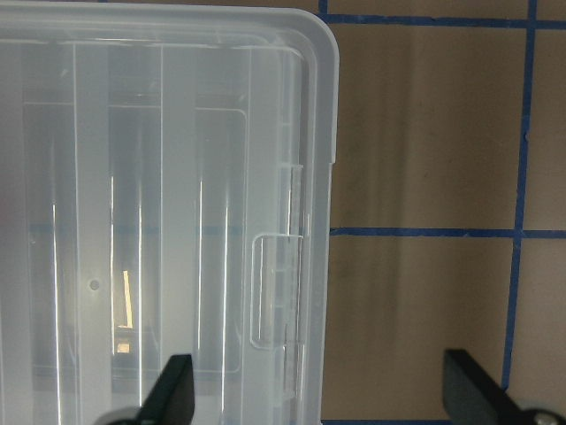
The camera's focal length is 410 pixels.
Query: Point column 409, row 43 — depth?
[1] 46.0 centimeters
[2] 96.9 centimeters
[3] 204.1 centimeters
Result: 1
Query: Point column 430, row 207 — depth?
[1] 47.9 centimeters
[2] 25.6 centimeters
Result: 1
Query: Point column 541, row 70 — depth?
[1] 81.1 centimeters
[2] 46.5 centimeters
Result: 2
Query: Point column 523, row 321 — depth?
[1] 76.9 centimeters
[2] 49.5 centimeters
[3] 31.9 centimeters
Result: 2
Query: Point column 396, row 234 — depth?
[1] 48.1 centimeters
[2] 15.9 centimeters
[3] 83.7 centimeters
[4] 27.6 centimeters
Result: 1
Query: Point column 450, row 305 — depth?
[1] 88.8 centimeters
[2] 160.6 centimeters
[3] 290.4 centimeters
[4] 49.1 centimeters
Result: 4
